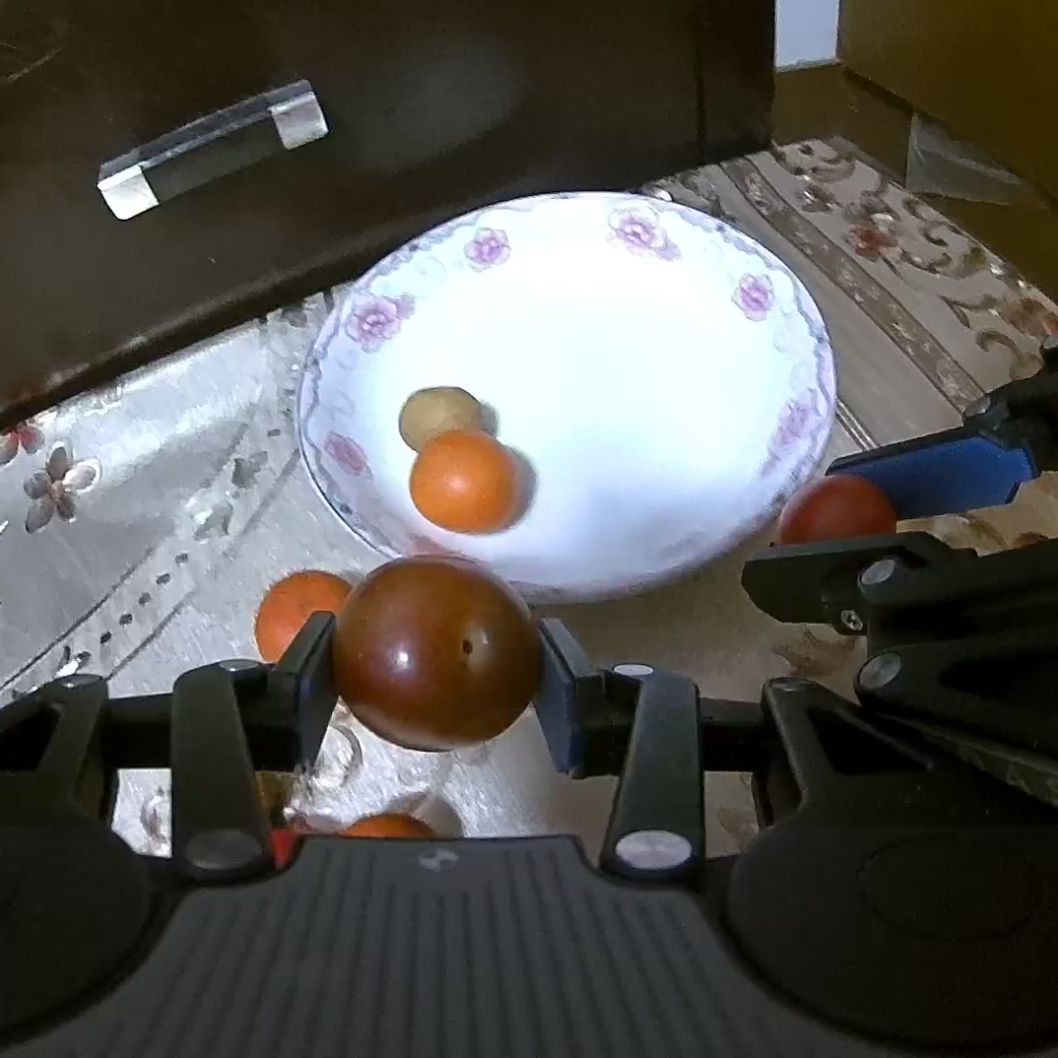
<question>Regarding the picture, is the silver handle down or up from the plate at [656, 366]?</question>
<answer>up</answer>
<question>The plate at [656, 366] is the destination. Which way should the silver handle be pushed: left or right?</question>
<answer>right</answer>
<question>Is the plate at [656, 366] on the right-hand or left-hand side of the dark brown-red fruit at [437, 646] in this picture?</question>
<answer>right</answer>
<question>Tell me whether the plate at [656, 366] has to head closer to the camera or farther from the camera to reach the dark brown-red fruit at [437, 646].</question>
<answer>closer</answer>
